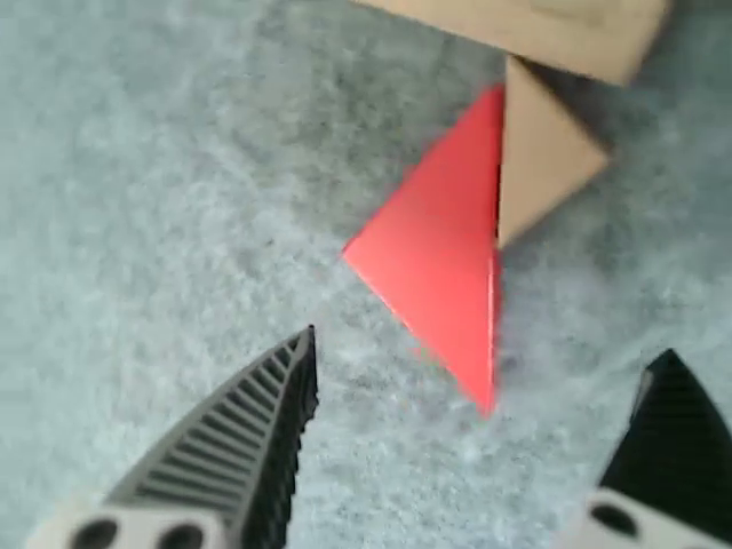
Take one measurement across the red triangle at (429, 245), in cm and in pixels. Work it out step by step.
True size ≈ 4.6 cm
Edges: (348, 243), (497, 248)
Apparent size = √((497 − 348)² + (248 − 243)²) = 149 px
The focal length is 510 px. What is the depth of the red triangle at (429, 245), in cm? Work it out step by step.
Depth = focal length × true size / apparent size = 510 × 4.6 / 149 = 15.7 cm
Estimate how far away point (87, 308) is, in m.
0.255
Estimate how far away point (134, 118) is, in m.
0.200
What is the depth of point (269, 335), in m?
0.201
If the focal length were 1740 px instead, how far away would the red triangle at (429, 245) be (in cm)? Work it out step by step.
Depth = focal length × true size / apparent size = 1740 × 4.6 / 149 = 53.7 cm
